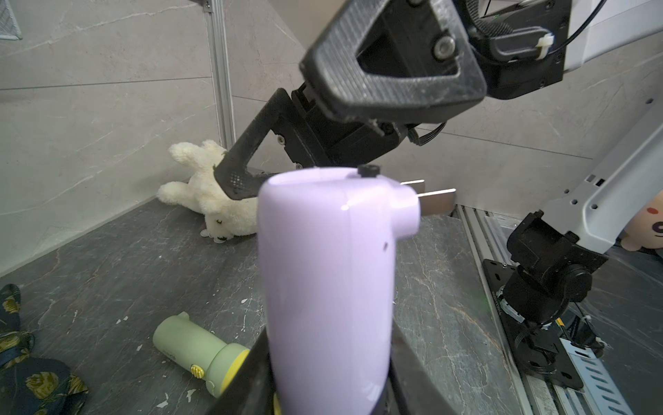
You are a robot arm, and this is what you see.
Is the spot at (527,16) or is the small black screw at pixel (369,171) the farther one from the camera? the spot at (527,16)
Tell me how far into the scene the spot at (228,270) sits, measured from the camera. 0.388m
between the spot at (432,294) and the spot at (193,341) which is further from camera the spot at (432,294)
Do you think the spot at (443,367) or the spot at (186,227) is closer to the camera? the spot at (443,367)
